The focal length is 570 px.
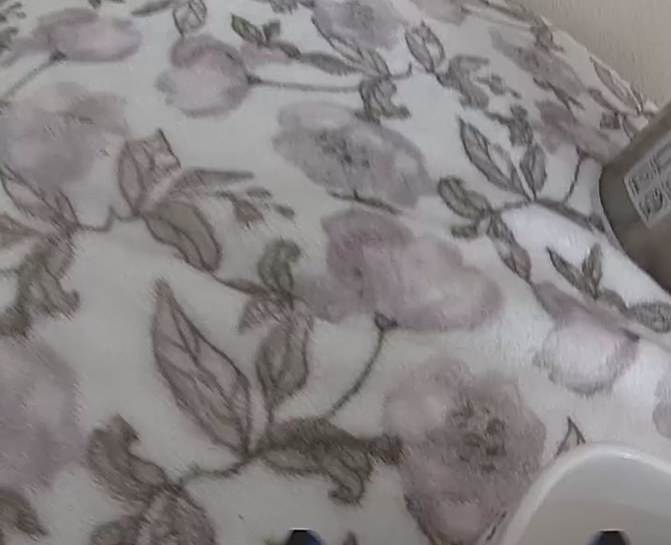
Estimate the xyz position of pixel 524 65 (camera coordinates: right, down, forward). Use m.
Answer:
(0.119, -0.146, 0.354)

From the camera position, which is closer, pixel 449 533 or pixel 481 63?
pixel 449 533

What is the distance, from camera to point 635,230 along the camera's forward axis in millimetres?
268

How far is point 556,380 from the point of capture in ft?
0.68

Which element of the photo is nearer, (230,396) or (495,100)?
(230,396)

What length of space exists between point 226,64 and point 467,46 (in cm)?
16.2

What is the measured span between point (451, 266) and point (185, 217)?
102 millimetres

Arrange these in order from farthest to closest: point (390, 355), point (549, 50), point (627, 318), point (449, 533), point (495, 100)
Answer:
point (549, 50) > point (495, 100) > point (627, 318) > point (390, 355) > point (449, 533)

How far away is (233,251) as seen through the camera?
0.20 m

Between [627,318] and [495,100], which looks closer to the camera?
[627,318]

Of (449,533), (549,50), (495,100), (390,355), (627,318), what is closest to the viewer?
(449,533)

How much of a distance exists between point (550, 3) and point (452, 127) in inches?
9.51

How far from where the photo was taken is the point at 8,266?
177 millimetres

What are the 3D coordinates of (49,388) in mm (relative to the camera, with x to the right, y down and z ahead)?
(-91, 30, 159)

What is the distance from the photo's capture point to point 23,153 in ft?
0.67

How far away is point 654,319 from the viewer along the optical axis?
24.6 cm

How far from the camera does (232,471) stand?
160mm

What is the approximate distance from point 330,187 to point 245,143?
0.04 meters

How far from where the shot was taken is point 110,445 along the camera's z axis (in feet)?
0.51

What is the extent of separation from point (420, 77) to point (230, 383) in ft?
0.68

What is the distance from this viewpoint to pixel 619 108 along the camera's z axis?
37.0cm

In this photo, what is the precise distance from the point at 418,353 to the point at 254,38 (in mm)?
195

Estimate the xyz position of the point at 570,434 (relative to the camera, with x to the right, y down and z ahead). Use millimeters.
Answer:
(90, 61, 198)
